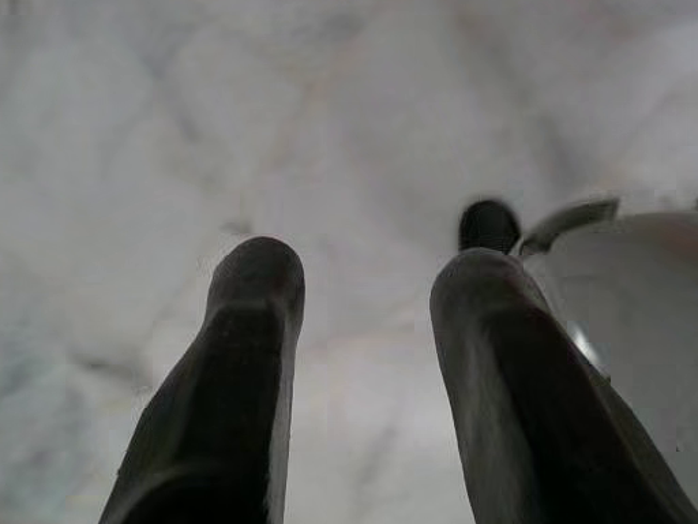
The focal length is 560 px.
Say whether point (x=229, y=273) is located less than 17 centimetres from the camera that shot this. Yep.
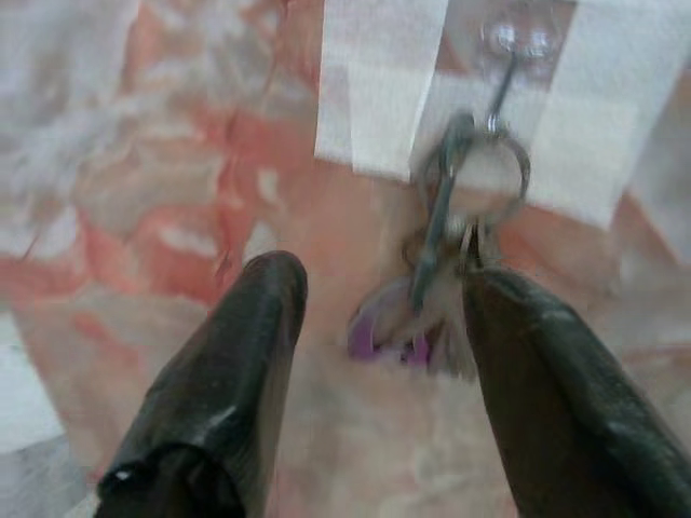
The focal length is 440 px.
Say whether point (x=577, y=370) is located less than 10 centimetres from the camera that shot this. Yep.
